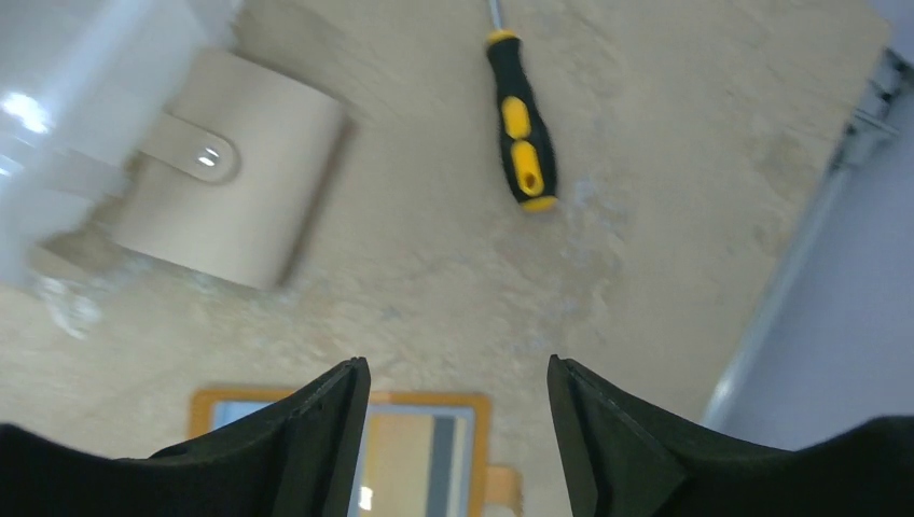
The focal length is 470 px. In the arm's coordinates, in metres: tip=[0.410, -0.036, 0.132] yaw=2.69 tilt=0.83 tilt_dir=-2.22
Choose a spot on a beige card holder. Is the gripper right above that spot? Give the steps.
Beige card holder: pixel (243, 140)
Where the gripper would land: (416, 308)
Error right in the picture: about -0.087 m
Error up in the picture: about 0.086 m
Picture right, in the arm's axes = (cos(yaw), sin(yaw)) = (cos(2.69), sin(2.69)) = (-0.900, 0.436)
Picture up, in the arm's axes = (-sin(yaw), cos(yaw)) = (-0.436, -0.900)
Move = error right * picture right + error up * picture up = -0.087 * (-0.900, 0.436) + 0.086 * (-0.436, -0.900) = (0.041, -0.115) m
New position = tip + move = (0.410, -0.036) + (0.041, -0.115) = (0.451, -0.151) m
Distance to move = sqrt(0.041^2 + (-0.115)^2) = 0.122 m
Lined up (within 0.02 m)? 0.122 >= 0.02, so no
